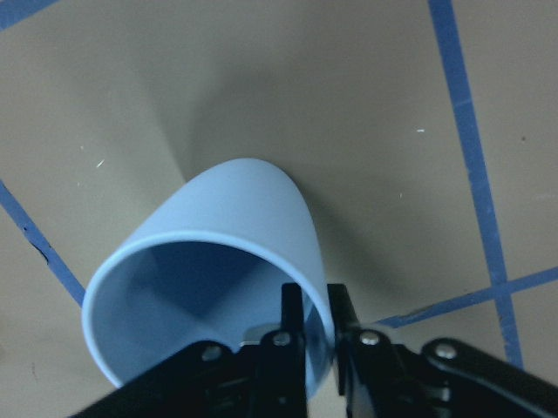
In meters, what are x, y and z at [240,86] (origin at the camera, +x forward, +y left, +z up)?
(0.193, 0.022, 0.057)

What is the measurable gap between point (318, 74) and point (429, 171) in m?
0.08

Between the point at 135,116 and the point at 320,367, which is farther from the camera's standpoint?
the point at 135,116

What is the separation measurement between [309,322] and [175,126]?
0.12m

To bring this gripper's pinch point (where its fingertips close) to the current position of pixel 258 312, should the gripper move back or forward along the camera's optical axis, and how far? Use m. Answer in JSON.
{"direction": "forward", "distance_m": 0.029}

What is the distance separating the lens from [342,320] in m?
0.12

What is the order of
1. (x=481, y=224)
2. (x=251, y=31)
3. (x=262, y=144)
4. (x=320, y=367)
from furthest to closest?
1. (x=481, y=224)
2. (x=262, y=144)
3. (x=251, y=31)
4. (x=320, y=367)

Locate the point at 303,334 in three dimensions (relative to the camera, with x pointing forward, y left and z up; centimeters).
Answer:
(12.0, -0.5, -3.7)

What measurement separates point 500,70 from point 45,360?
0.32 metres

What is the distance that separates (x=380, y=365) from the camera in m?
0.10

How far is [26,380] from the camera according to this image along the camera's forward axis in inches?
11.00

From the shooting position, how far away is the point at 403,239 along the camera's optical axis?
23.1cm

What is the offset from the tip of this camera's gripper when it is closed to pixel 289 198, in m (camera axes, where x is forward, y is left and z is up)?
(0.021, 0.010, 0.043)

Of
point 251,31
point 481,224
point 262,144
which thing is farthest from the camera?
point 481,224

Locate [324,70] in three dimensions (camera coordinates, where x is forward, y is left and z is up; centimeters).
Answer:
(19.0, -1.8, 6.4)

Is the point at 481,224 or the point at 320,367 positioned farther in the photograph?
the point at 481,224

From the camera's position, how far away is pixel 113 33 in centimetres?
18.3

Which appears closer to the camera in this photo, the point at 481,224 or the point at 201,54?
the point at 201,54

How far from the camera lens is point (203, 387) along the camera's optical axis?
9.8 cm

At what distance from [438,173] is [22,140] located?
0.21 meters

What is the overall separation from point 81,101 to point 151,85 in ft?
0.12

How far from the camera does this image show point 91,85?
0.632 ft

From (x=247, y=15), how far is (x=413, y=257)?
0.512 ft

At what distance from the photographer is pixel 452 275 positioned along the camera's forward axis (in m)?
0.24

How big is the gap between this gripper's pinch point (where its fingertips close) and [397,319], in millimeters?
117

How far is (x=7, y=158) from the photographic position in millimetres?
208

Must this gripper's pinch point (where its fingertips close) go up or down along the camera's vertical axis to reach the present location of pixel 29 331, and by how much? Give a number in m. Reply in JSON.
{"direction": "down", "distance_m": 0.041}
